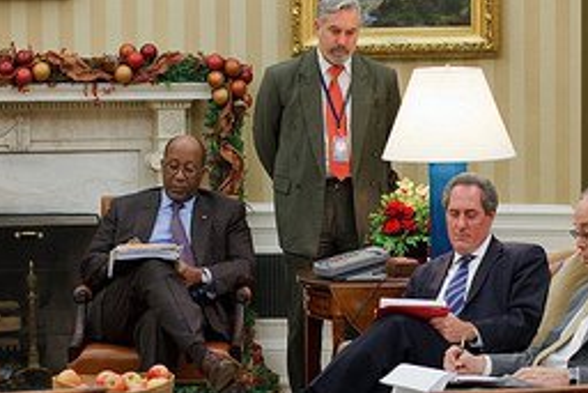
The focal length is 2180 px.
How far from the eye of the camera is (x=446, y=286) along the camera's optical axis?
24.9 ft

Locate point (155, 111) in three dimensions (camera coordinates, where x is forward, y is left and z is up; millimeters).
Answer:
(10796, 680, 416)

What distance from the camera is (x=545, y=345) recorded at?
6996 mm

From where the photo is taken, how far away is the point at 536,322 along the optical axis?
7.36 meters

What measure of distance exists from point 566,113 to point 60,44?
8.29 ft

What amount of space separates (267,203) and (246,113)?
0.49 metres

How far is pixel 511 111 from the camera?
1095 centimetres

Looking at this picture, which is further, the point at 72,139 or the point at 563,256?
the point at 72,139

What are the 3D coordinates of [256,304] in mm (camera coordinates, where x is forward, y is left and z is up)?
(10972, 190, -542)

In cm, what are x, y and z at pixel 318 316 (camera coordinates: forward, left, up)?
(893, -10, -49)

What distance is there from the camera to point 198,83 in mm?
10725

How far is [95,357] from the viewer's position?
8.82 meters

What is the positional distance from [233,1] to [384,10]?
76 centimetres

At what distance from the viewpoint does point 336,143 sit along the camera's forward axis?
9.74 m

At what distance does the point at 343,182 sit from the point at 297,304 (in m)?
0.61

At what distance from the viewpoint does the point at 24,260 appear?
35.1ft

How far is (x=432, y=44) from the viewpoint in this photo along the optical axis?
1089 cm

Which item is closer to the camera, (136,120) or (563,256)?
(563,256)

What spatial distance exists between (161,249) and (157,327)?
12.7 inches

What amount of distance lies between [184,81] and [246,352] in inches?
53.7
